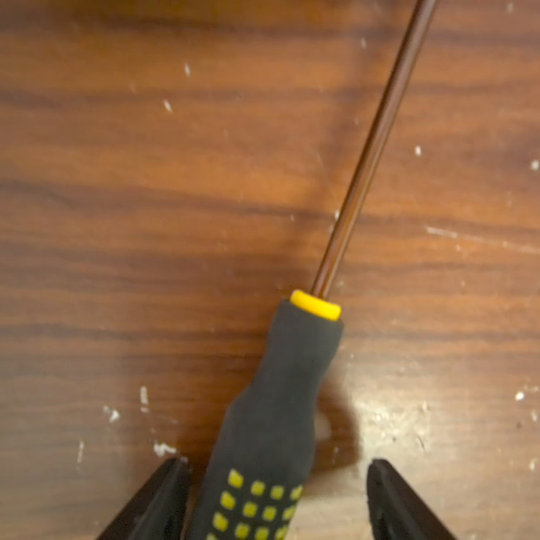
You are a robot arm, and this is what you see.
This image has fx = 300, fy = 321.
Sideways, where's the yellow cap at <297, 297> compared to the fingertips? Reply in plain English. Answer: Relative to the jaws, the side-to-side position of the yellow cap at <297, 297> is 0.006 m to the right.
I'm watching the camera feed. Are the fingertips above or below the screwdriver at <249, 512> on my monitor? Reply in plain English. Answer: The fingertips appear above the screwdriver at <249, 512> in the photo.
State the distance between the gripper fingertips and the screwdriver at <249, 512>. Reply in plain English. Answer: The gap between the jaw tips and the screwdriver at <249, 512> is about 0.022 m.
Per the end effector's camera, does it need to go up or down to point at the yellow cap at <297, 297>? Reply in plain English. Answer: In the wrist camera frame, the gripper points at the yellow cap at <297, 297> by going up.
